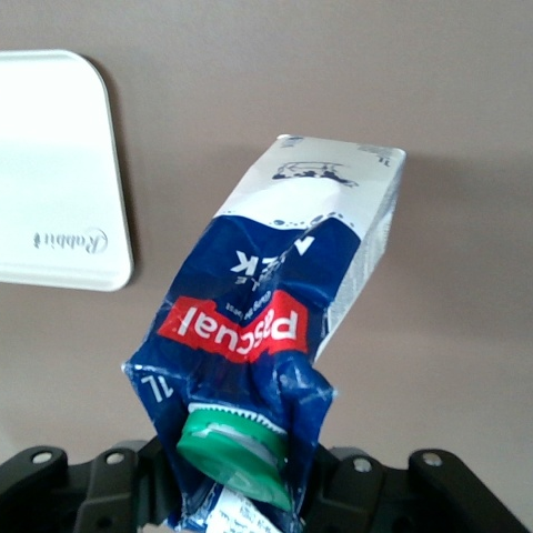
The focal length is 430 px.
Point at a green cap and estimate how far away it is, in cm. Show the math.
Position in the image: (239, 452)
Edges: (184, 427), (278, 471)
Size in the image = √((278 − 184)² + (471 − 427)²) = 104 px
Real size ≈ 2.5 cm
Depth = focal length × real size / size in the image = 430 × 2.5 / 104 = 10.3 cm
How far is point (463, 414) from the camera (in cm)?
42.6
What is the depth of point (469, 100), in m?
0.313
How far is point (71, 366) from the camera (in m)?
0.514
